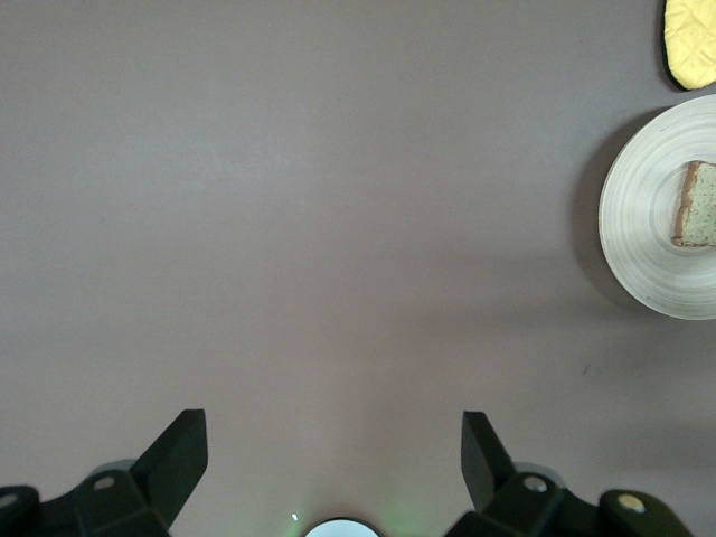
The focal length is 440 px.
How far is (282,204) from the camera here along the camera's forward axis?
0.619 meters

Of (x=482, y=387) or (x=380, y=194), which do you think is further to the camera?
(x=482, y=387)

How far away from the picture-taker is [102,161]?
2.007 ft

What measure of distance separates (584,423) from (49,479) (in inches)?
33.82

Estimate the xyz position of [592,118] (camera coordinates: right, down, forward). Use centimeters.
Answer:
(32.1, -21.6, 59.8)

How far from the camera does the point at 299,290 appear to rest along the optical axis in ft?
2.101

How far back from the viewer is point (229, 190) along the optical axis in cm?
61.7

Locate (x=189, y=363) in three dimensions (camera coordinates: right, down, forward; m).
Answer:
(-0.263, 0.137, 0.661)

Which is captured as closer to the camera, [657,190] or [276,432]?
[657,190]

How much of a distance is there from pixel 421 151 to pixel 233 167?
0.265m

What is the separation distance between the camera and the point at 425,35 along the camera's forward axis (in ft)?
1.905

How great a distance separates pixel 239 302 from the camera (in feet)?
2.114

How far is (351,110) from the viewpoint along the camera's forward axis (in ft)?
1.959

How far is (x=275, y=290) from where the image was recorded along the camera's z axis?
0.641 metres

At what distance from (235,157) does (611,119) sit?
528 mm

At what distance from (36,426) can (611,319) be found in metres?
0.907

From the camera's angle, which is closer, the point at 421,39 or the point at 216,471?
the point at 421,39
